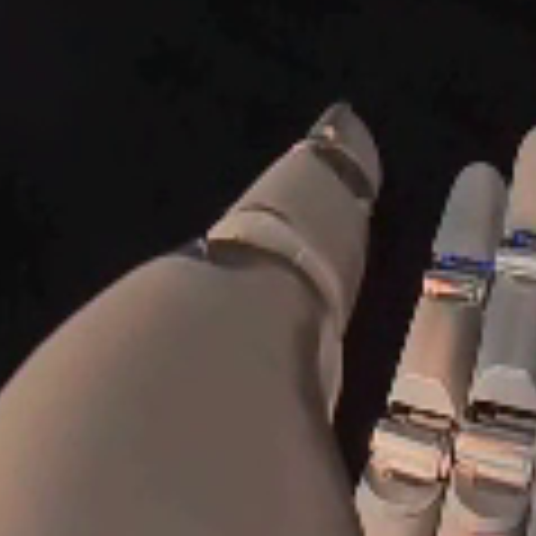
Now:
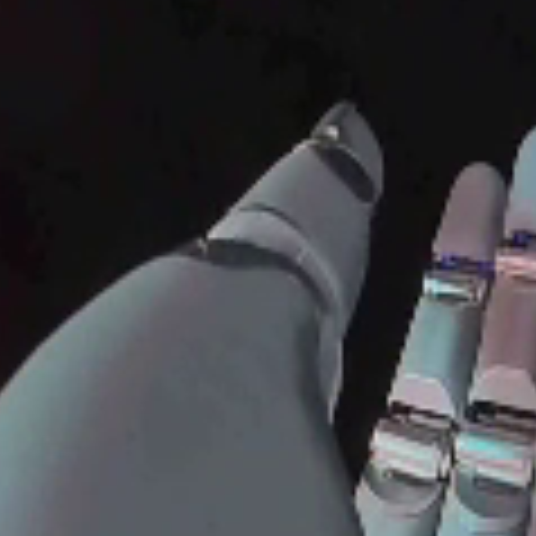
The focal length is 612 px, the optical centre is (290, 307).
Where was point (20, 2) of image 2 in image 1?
[5, 43]
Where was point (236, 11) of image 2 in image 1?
[219, 72]
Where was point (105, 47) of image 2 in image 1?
[87, 97]
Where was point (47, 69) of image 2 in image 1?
[28, 115]
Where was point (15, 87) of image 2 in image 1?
out of view
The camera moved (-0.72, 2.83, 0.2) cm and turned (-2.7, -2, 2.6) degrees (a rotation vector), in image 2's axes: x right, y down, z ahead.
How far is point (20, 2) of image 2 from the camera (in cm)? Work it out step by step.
Match in image 1: (5, 43)
Lens distortion: too large to triangulate
Depth ~ 78.3 cm
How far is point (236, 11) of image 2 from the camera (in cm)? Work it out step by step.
Match in image 1: (219, 72)
Lens distortion: too large to triangulate
Depth ~ 69.1 cm
